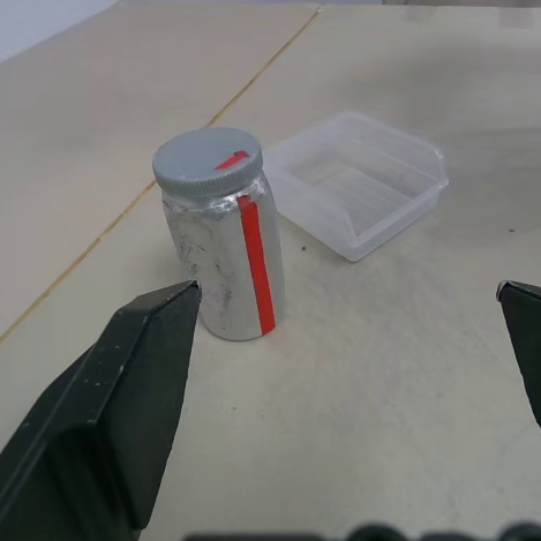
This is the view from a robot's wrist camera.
Question: Along its longest axis, how long is the jar at 217,194?
1) 50 millimetres 2) 114 millimetres 3) 172 millimetres 4) 76 millimetres
Answer: 2) 114 millimetres

Question: depth of the jar at 217,194
1) 56 millimetres 2) 199 millimetres 3) 106 millimetres 4) 373 millimetres
Answer: 2) 199 millimetres

Question: What distance separates the grey lid at 186,164 from the camera?
1) 133 millimetres 2) 89 millimetres 3) 59 millimetres 4) 198 millimetres
Answer: 4) 198 millimetres

Question: Planning a pinch grasp on the jar at 217,194: how wide is it?
1) 51 millimetres 2) 92 millimetres 3) 165 millimetres 4) 28 millimetres
Answer: 1) 51 millimetres

Question: If you stretched a string from the jar at 217,194 straight to the grey lid at 186,164, how long would it be?
Answer: 19 millimetres

